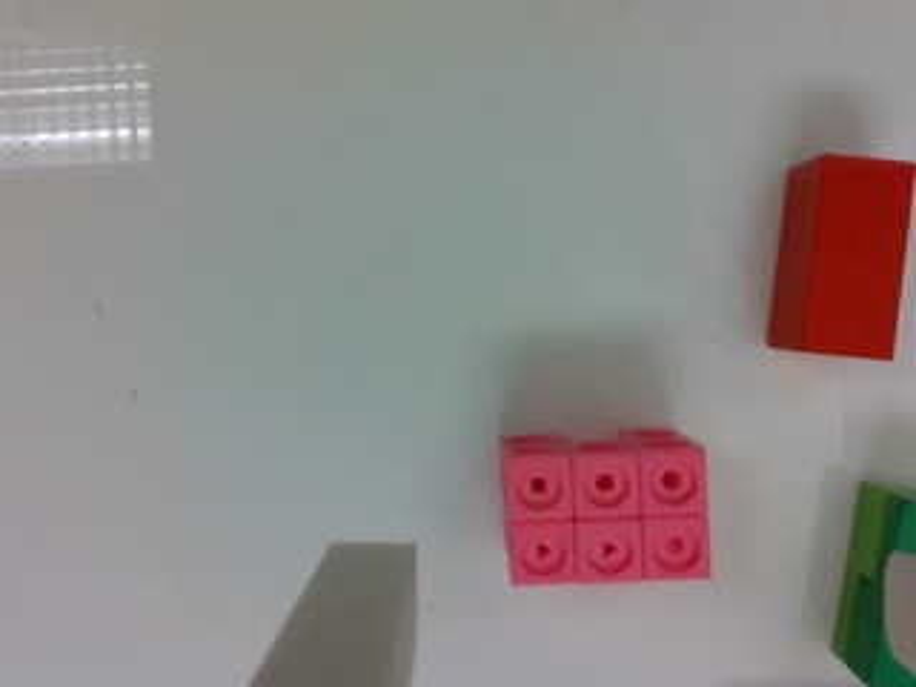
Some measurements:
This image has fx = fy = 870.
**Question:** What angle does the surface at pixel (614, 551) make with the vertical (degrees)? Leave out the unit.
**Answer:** 84

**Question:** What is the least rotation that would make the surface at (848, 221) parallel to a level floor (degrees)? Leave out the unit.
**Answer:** 1

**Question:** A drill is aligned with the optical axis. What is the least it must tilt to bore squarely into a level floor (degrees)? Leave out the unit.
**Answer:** 3

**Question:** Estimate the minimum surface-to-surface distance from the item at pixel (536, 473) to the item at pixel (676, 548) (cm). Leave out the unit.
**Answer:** 2.2

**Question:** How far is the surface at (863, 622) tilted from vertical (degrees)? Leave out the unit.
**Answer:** 7

